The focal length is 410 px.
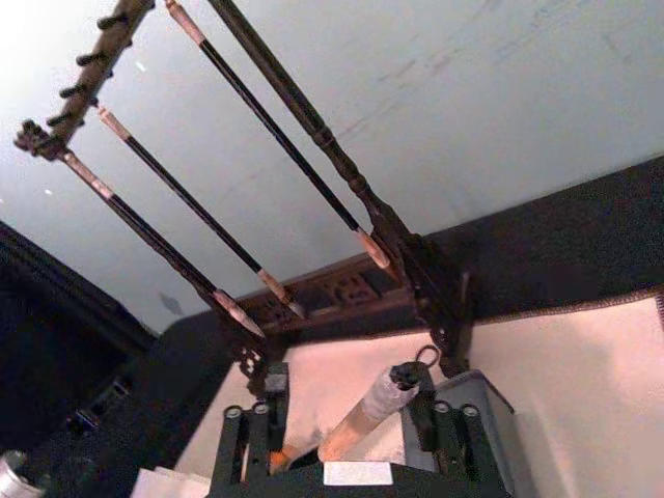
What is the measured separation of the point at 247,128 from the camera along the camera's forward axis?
49.2cm

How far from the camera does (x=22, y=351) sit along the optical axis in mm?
896

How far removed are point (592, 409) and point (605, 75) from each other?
25.8 cm

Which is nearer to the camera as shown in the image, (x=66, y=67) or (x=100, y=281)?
(x=66, y=67)

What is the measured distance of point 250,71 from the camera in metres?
0.436

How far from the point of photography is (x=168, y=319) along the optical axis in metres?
0.988

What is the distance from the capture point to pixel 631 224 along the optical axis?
31.2 centimetres

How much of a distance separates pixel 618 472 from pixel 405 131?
32.6cm

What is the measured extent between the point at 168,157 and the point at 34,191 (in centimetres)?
40.1

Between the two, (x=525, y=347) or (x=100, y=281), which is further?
(x=100, y=281)

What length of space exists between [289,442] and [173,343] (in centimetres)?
53.9

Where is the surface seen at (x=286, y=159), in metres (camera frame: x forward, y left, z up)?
(0.505, 0.053, 0.111)

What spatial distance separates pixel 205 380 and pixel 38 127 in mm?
401

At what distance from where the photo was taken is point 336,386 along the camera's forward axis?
40.6 centimetres

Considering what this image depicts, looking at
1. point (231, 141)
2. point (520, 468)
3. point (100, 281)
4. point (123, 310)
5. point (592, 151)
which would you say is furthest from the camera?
point (123, 310)

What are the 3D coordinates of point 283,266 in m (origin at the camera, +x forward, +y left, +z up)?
(0.656, 0.073, -0.027)

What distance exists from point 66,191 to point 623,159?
838 millimetres

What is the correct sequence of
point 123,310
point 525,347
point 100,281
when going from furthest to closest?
point 123,310
point 100,281
point 525,347

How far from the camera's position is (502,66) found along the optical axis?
0.347 m

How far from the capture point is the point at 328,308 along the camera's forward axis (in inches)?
15.81

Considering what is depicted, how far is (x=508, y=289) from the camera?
13.75 inches

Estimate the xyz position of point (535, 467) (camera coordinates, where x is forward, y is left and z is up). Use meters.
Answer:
(0.234, -0.119, -0.126)

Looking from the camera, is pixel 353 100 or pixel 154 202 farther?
pixel 154 202
